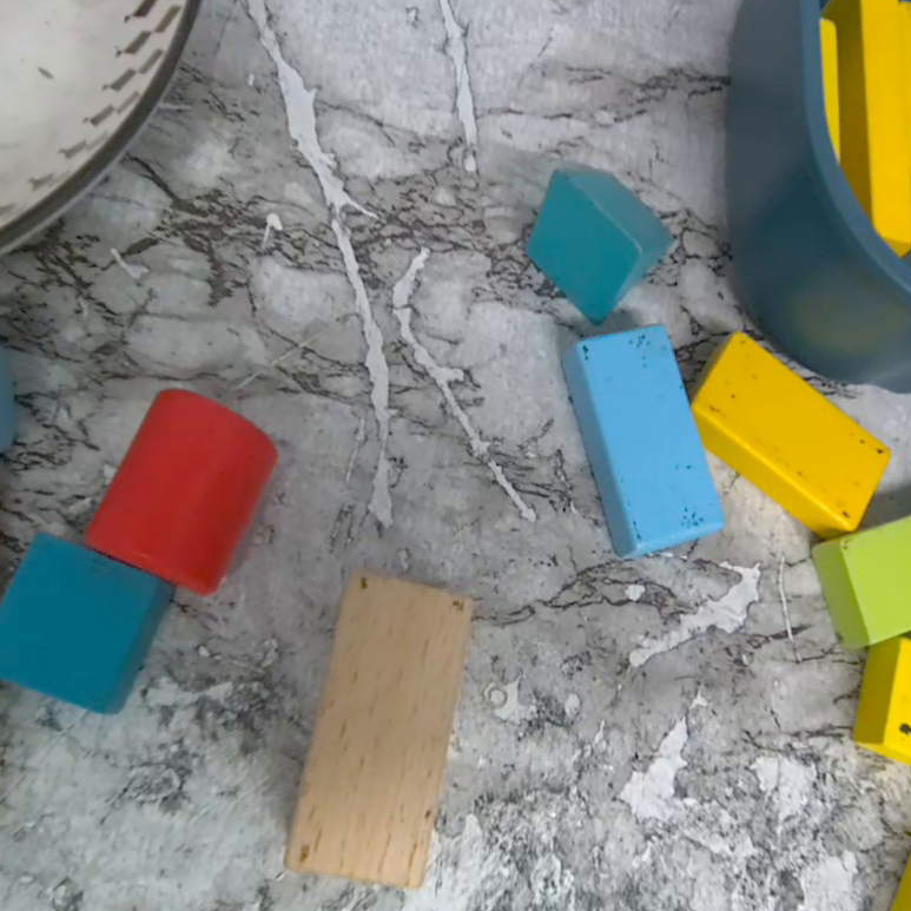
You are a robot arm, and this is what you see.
Query: With pixel x growing to the right, is the x of the red block at pixel x=175, y=514 minus the x of the yellow block at pixel x=772, y=426 positive or negative?
Result: negative
Query: If you rotated the image a full 360 degrees, which side of the red block at pixel x=175, y=514 would the yellow block at pixel x=772, y=426 be on, left or right?
Result: right
